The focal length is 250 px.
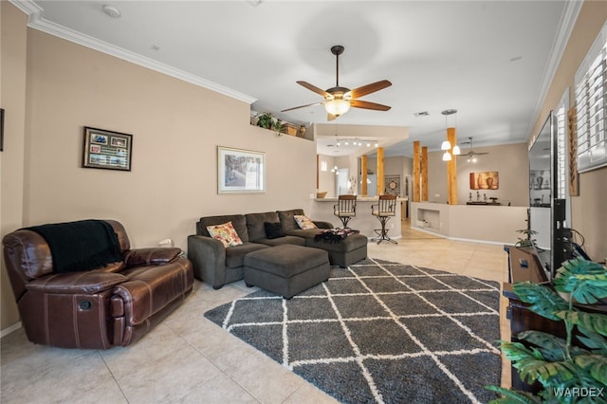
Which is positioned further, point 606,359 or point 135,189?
point 135,189

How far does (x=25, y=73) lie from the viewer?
2271 millimetres

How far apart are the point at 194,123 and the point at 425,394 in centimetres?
408

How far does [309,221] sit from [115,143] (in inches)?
133

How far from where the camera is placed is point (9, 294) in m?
2.23

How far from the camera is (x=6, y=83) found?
2.12 m

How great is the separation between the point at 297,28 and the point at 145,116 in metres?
2.23

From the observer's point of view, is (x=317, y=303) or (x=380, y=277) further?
(x=380, y=277)

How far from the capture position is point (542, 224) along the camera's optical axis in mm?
1860

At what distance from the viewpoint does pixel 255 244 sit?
3799 millimetres

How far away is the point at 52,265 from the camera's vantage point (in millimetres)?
2018

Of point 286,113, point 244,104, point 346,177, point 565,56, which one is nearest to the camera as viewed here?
point 565,56

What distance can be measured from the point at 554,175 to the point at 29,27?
4.56 metres

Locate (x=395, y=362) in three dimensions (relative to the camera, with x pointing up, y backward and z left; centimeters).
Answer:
(-115, -177, -65)

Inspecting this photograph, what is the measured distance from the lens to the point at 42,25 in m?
2.49

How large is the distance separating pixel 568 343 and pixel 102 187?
3891 millimetres

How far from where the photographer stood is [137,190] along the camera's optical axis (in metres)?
3.20

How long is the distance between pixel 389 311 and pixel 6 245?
10.9 ft

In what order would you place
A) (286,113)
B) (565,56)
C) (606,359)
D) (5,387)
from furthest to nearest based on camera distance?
(286,113)
(565,56)
(5,387)
(606,359)

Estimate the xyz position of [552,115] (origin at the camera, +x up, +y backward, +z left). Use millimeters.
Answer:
(521, -1486, -1495)

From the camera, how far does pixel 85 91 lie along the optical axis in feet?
9.11

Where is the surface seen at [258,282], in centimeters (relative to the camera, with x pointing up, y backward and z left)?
(-98, -301, 55)
